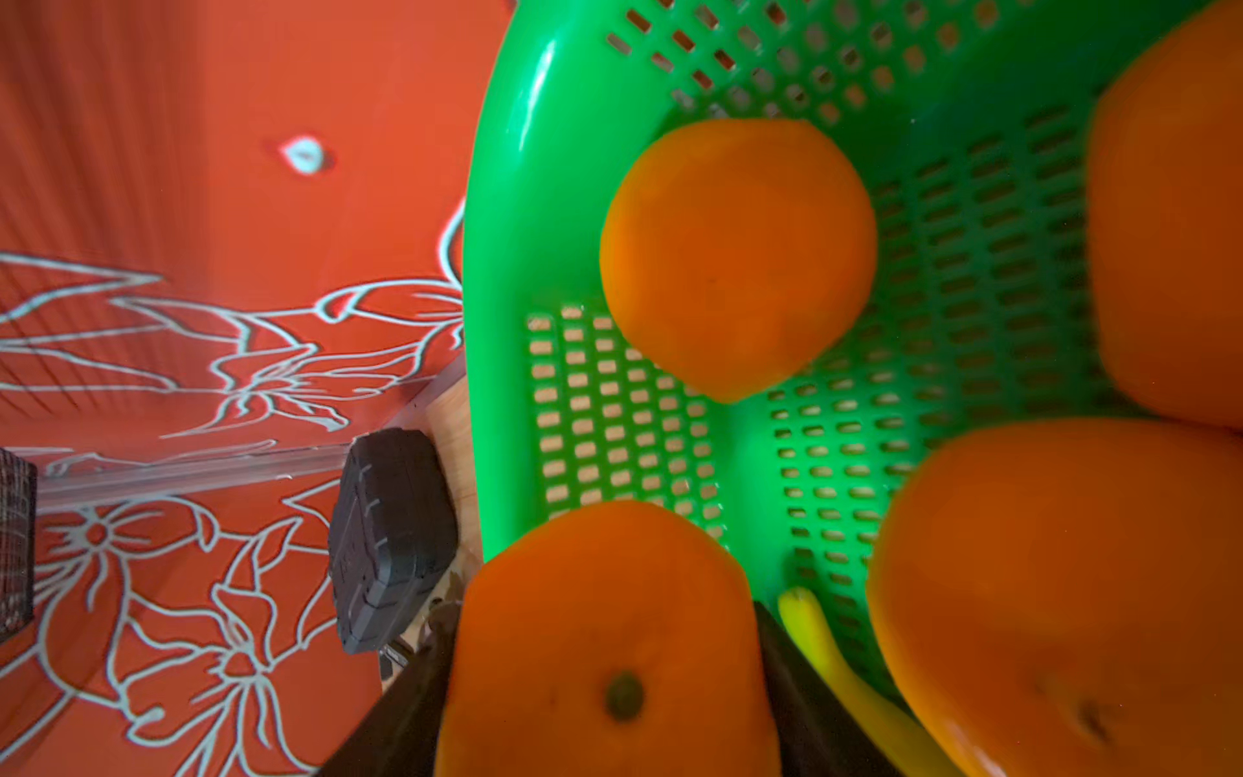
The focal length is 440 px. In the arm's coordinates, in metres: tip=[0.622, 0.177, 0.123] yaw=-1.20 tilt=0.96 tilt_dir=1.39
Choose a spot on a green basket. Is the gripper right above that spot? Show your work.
Green basket: at (526, 202)
Where the gripper would land: (813, 534)
Gap right in the picture ≈ -0.049 m
Gap up in the picture ≈ 0.101 m
Picture right, in the arm's axes = (cos(yaw), sin(yaw)) = (cos(-1.20), sin(-1.20)) = (0.362, -0.932)
Picture up, in the arm's axes = (-sin(yaw), cos(yaw)) = (0.932, 0.362)
Move = gap right × picture right + gap up × picture up = -0.049 × (0.362, -0.932) + 0.101 × (0.932, 0.362) = (0.076, 0.082) m
New position = tip + move = (0.622, 0.177) + (0.076, 0.082) = (0.698, 0.259) m
Distance to move = √(0.076² + 0.082²) = 0.112 m
Lined up (within 0.02 m)? 0.112 ≥ 0.02, so no
